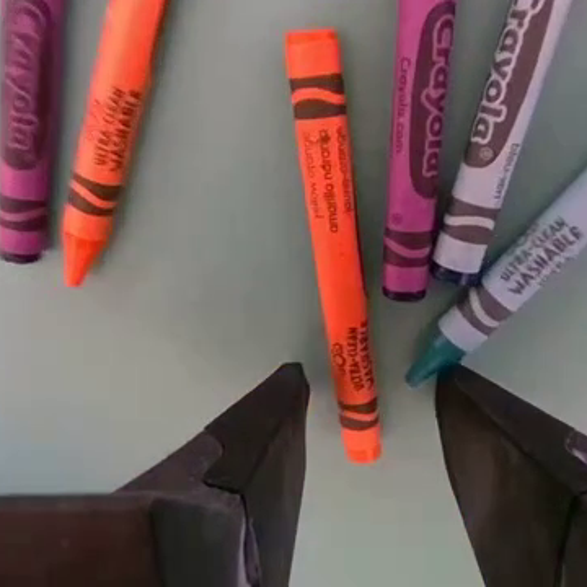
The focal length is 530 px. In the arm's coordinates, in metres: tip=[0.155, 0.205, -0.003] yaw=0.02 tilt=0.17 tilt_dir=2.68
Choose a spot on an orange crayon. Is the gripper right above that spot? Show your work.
Orange crayon: pixel (333, 238)
Spot straight below the gripper: (371, 391)
Offset right in the image ≈ -0.006 m
Offset up in the image ≈ 0.033 m
Image right, in the arm's axes = (cos(yaw), sin(yaw)) = (cos(0.02), sin(0.02)) = (1.000, 0.020)
Image up, in the arm's axes = (-sin(yaw), cos(yaw)) = (-0.020, 1.000)
Move = offset right × image right + offset up × image up = -0.006 × (1.000, 0.020) + 0.033 × (-0.020, 1.000) = (-0.007, 0.033) m
New position = tip + move = (0.155, 0.205) + (-0.007, 0.033) = (0.148, 0.238) m
Length of the move = √((-0.007)² + 0.033²) = 0.034 m
Lined up (within 0.02 m)? 0.034 ≥ 0.02, so no
